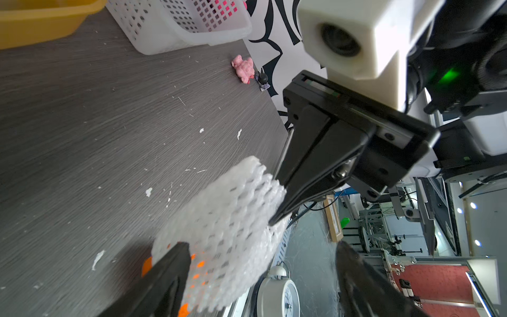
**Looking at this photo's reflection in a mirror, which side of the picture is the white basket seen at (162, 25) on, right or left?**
right

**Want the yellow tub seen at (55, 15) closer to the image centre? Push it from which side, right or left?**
left

